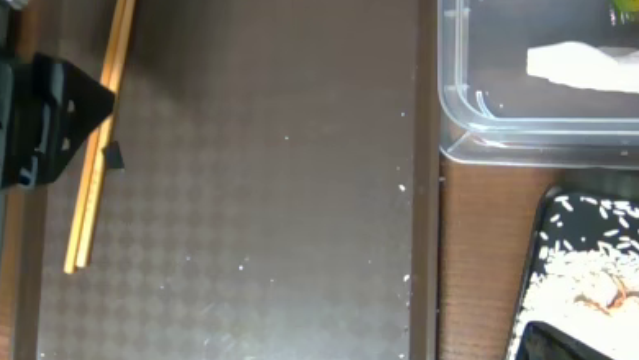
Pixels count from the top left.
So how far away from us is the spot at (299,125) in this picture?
346 millimeters
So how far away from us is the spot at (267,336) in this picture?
338 millimeters
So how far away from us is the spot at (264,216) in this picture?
346 millimeters
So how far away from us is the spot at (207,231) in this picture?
354 millimeters
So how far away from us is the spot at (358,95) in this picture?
338 millimeters
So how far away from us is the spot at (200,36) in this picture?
366 millimeters
